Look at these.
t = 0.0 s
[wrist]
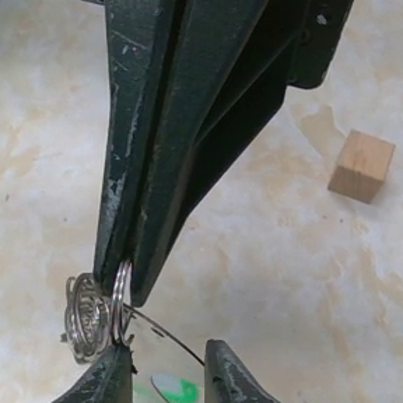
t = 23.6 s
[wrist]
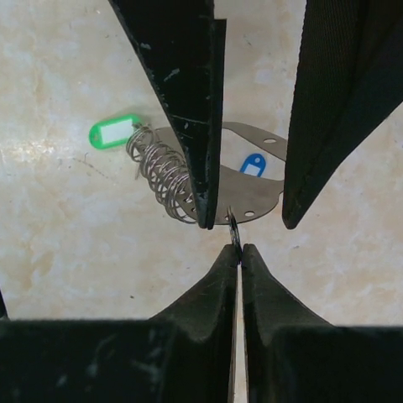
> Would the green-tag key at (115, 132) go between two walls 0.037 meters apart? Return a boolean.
True
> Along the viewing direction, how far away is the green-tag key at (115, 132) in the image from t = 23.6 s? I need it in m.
0.309 meters.
